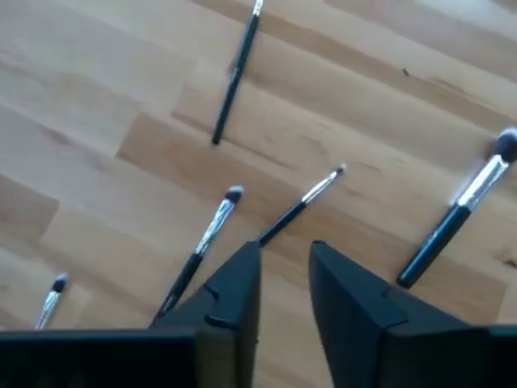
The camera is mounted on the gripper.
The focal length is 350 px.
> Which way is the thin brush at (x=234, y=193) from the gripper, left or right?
left
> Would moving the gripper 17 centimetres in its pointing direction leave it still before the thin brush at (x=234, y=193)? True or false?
false
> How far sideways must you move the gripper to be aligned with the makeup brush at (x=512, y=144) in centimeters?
17.6 centimetres right
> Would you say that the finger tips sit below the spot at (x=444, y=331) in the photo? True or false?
false
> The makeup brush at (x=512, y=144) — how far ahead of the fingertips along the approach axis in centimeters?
15.4 centimetres
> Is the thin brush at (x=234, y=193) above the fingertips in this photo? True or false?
true
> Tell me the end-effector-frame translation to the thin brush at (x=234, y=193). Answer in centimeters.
2.7 centimetres left, 3.0 centimetres down, 13.4 centimetres forward
